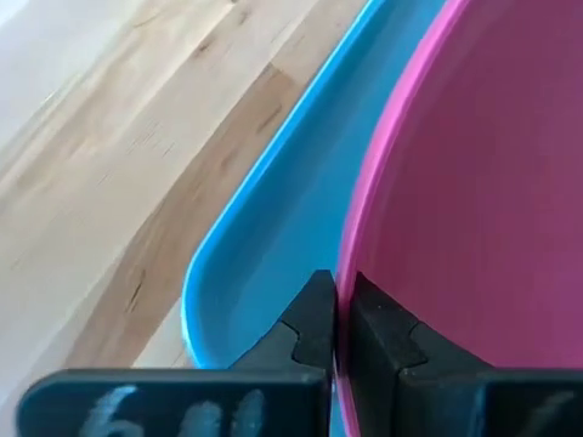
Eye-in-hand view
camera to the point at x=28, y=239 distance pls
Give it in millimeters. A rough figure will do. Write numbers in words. Two hundred twenty-six millimetres
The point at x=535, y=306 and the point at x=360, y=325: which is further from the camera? The point at x=535, y=306
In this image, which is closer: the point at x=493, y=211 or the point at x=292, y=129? The point at x=493, y=211
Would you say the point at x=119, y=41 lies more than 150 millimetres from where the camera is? Yes
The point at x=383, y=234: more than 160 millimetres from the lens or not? No
